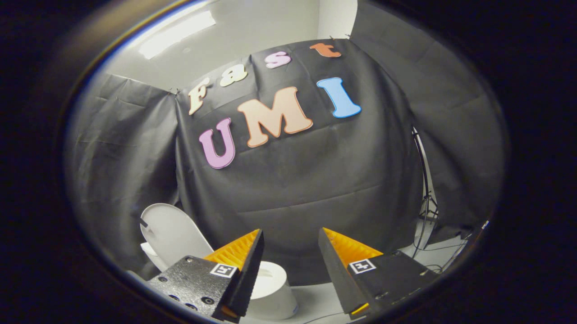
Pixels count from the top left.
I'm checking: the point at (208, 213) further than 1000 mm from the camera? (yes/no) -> no
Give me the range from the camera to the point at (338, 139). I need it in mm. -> Roughly 638 mm.
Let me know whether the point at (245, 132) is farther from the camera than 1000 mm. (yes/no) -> no
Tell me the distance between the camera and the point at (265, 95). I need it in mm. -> Somewhere near 710 mm.
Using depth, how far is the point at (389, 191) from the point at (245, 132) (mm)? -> ~813 mm
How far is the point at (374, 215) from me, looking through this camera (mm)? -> Approximately 591 mm.
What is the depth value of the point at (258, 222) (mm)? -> It's 693 mm away.
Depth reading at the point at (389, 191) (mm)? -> About 584 mm.
